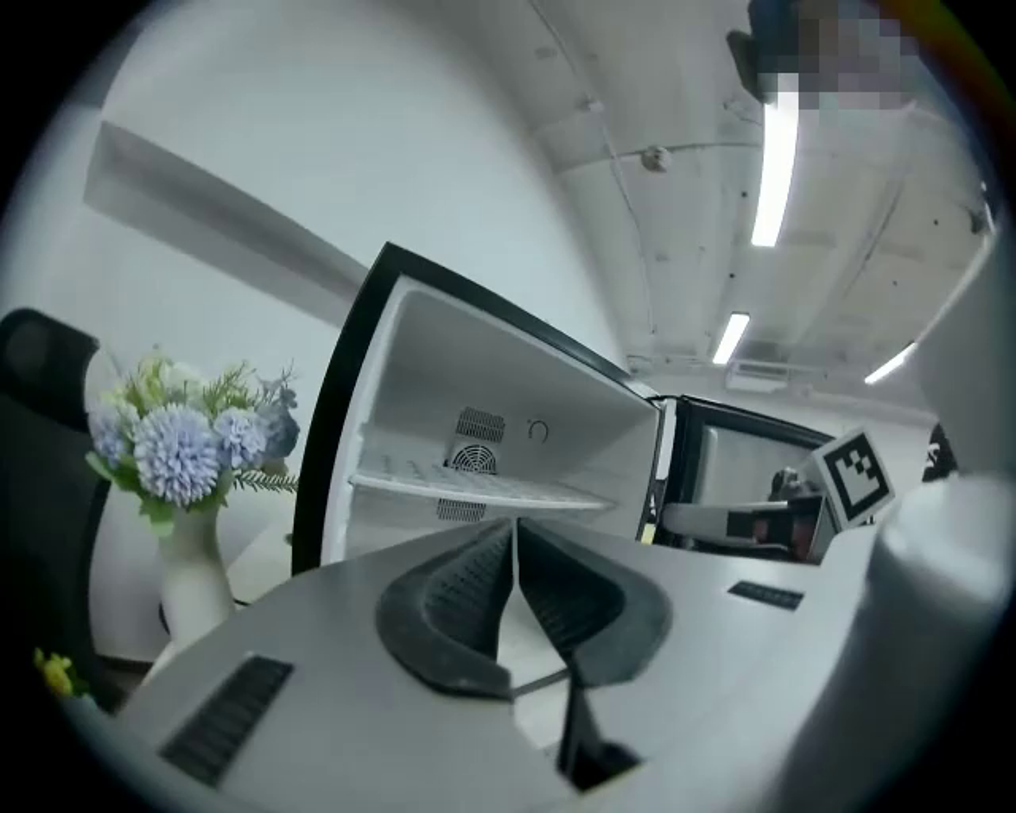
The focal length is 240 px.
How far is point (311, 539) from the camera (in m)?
0.117
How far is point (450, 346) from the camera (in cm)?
23.5
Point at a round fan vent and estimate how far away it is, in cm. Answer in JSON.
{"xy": [470, 458], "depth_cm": 38.6}
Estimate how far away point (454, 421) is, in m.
0.379
